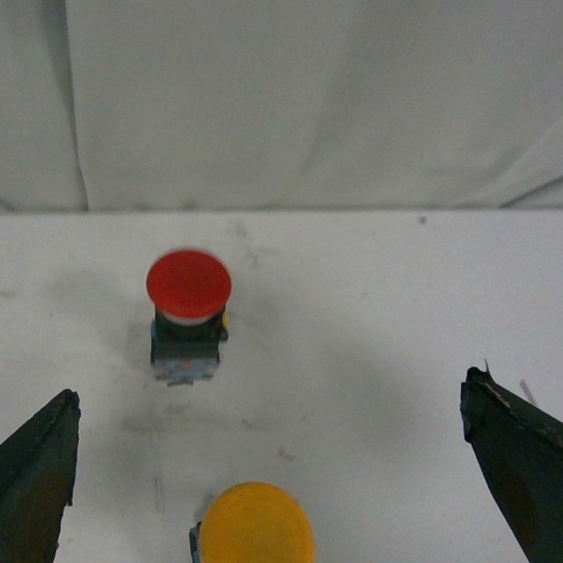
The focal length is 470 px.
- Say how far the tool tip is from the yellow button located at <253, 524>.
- 8 cm
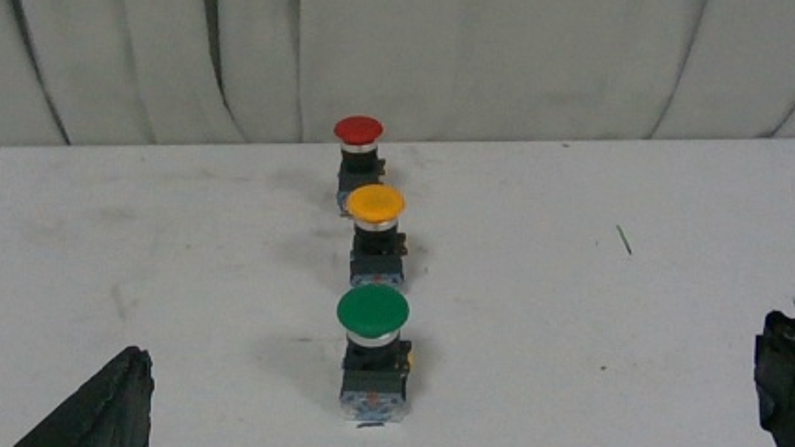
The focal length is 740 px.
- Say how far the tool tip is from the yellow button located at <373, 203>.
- 38 cm
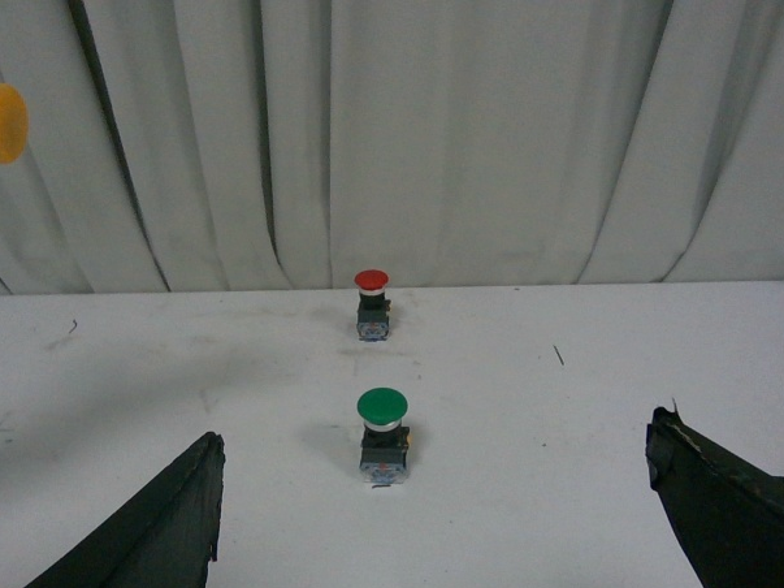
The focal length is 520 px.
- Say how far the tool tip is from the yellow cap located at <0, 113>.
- 28 cm
